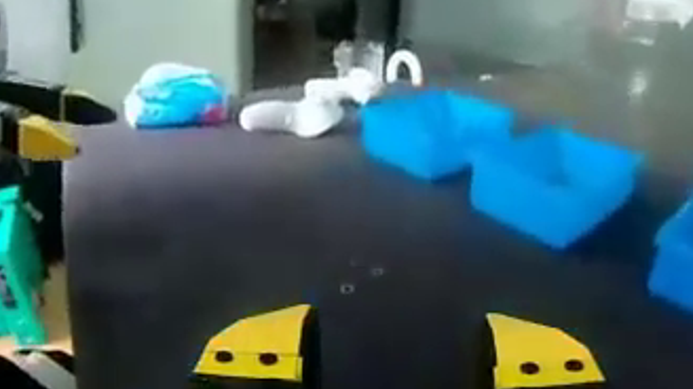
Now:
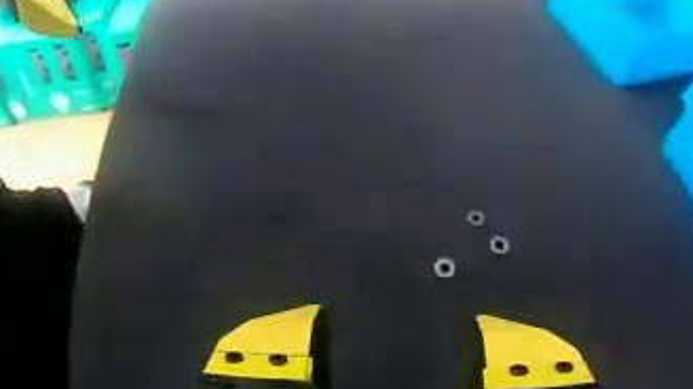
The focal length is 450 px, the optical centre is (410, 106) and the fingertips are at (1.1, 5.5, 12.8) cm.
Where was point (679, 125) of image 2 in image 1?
[478, 182]
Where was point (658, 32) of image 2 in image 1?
[450, 138]
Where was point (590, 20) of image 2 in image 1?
[398, 146]
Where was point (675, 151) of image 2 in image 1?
[482, 201]
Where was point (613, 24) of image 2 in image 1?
[417, 142]
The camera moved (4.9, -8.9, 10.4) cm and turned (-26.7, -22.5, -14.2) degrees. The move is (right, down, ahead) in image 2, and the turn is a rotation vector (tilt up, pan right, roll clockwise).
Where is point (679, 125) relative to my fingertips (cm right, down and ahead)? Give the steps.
In image 1: (478, 182)
Lens distortion: large, but it has little effect on this depth
Corrected for the turn = (478, 182) rotated by (26.7, 22.5, 14.2) degrees = (690, 5)
Shift in y = 5 - 125 = -120 px
Pixels from centre = 5 - 106 = -101 px
Depth = (focal length * move down - pixels from centre * move ahead) / shift = (450 * (-8.9) - (-101) * 10.4) / (-120) = (-4005 - (-1050.4)) / (-120) = -2954.6 / (-120) = 24.6 cm
Right of the camera: about 16.9 cm
Down from the camera: about 1.2 cm
From the fingertips = (right, down, depth) - fingertips = (16.9, 1.2, 24.6) - (1.1, 5.5, 12.8) = (15.8, -4.3, 11.8) cm
Between the fingers? no
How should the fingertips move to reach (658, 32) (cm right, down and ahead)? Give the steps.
In image 1: (450, 138)
Lens distortion: too large to triangulate
Depth by eye: about 28.1 cm
Right of the camera: about 17.6 cm
Down from the camera: about -5.3 cm
From the fingertips = (right, down, depth) - fingertips = (17.6, -5.3, 28.1) - (1.1, 5.5, 12.8) = (16.5, -10.8, 15.3) cm
Between the fingers? no
